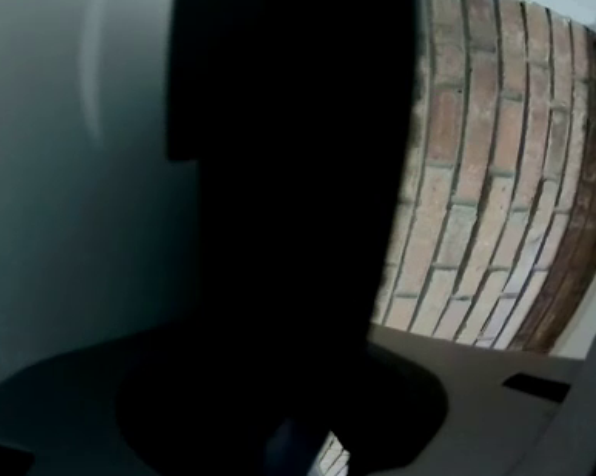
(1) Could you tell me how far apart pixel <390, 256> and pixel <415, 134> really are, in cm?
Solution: roughly 24.3 cm
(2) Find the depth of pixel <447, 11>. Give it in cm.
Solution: roughly 24.9 cm
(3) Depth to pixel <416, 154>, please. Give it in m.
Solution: roughly 0.374 m
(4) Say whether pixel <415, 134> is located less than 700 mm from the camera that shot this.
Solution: yes
